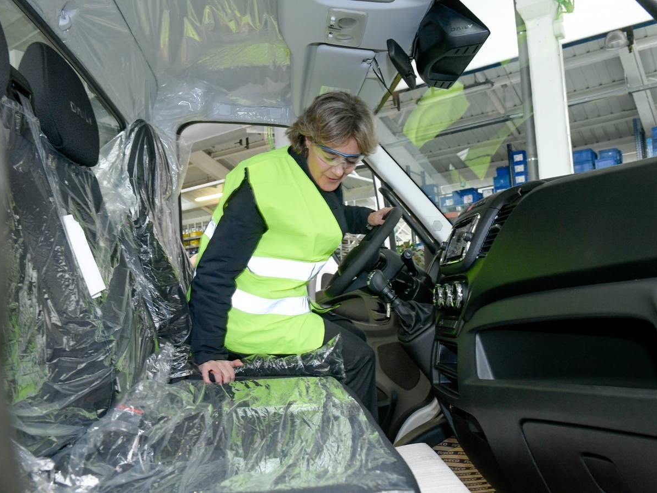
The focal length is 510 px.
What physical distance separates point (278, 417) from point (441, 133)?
1620 mm

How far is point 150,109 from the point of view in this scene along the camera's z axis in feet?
6.48

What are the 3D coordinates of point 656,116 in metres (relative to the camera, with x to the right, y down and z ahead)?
(3.05, -1.20, 4.73)

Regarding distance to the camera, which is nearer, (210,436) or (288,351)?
(210,436)

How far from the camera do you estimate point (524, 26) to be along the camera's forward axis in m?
1.64

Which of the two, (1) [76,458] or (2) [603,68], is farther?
(2) [603,68]

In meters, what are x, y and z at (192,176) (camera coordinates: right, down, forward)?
(-2.83, -1.46, 10.67)

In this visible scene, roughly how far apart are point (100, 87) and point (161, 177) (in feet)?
1.13

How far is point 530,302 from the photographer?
3.14ft

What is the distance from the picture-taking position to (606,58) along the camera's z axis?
2.89 m

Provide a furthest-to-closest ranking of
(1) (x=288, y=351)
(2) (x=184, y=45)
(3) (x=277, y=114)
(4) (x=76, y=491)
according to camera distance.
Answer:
(3) (x=277, y=114) → (2) (x=184, y=45) → (1) (x=288, y=351) → (4) (x=76, y=491)

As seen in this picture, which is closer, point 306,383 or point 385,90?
point 306,383

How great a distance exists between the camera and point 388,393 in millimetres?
1755

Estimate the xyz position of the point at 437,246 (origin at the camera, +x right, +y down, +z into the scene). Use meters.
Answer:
(0.40, 0.00, 1.86)

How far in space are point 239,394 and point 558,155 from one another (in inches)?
44.5

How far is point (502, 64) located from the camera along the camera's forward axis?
1.97m

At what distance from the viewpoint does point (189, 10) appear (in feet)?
5.48

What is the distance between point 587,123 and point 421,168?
458cm

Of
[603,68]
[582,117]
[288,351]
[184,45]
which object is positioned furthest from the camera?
[582,117]

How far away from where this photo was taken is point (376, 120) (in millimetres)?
1941

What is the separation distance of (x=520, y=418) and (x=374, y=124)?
36.0 inches

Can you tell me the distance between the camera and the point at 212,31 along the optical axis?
1774 mm

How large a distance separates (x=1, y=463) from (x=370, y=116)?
136 cm
